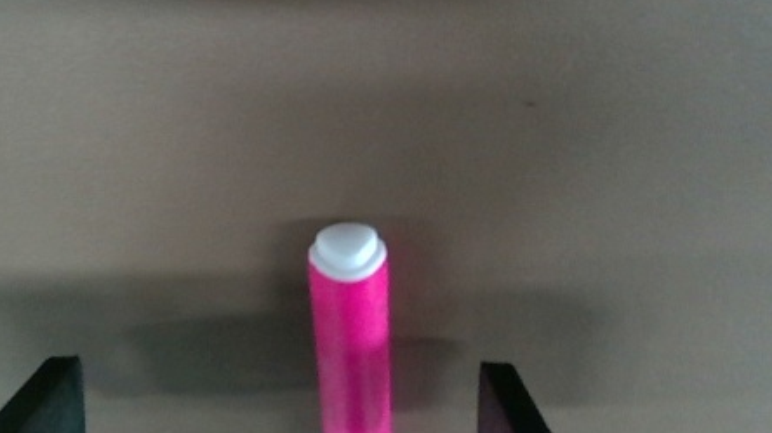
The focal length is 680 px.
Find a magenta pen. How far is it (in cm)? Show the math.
Location: (352, 388)
Opposite edges: (318, 386), (391, 383)
Apparent span = √((391 - 318)² + (386 - 383)²) = 73 px
Real span ≈ 1.6 cm
Distance = focal length · real span / apparent span = 680 · 1.6 / 73 = 14.9 cm
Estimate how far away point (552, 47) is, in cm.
12.2
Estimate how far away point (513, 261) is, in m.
0.141
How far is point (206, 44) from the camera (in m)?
0.124
